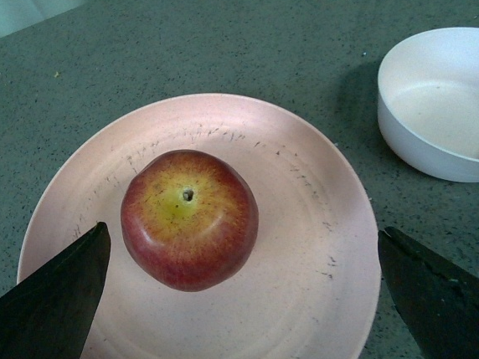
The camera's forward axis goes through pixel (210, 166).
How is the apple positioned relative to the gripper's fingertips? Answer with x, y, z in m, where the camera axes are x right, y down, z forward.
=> (-0.019, 0.002, 0.061)
